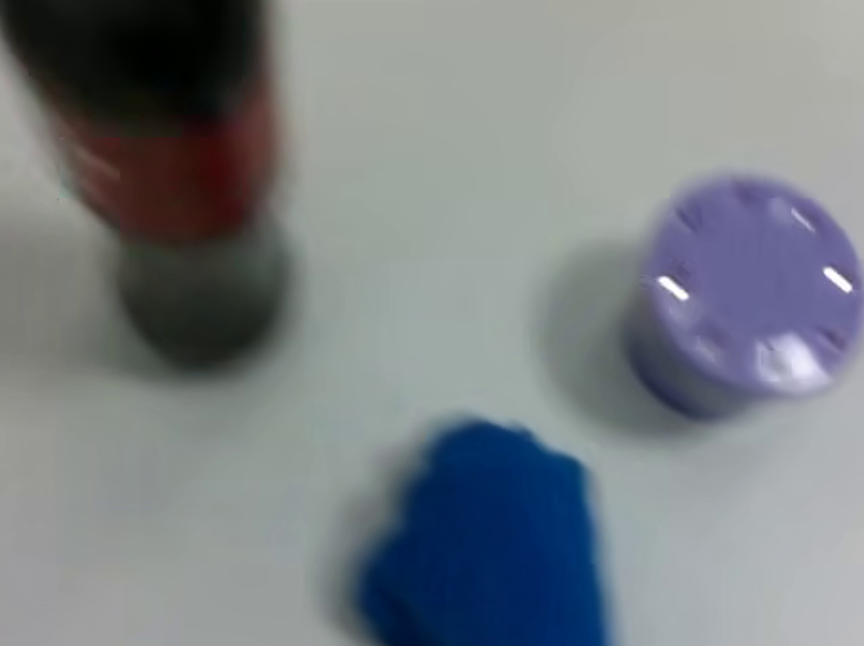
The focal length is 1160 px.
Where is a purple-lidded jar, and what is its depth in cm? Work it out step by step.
Location: (750, 315)
Edge pixels: (729, 415), (776, 183)
Size in the image = √((776 - 729)² + (415 - 183)²) = 237 px
Real size ≈ 8.0 cm
Depth = focal length × real size / size in the image = 1160 × 8.0 / 237 = 39.2 cm
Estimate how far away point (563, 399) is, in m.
0.43
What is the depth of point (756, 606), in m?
0.41
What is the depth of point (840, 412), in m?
0.45
